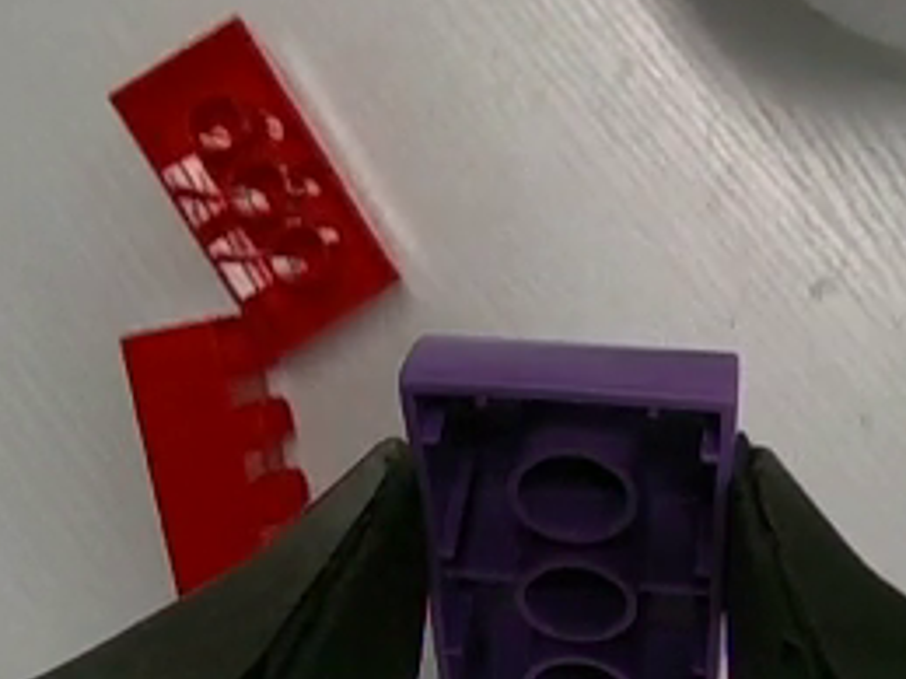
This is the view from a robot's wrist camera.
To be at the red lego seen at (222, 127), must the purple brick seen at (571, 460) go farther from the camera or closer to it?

farther

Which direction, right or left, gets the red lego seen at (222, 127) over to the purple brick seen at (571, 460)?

right

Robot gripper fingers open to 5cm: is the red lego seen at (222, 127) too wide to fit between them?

nope

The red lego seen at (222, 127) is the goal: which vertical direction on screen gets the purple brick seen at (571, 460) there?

up

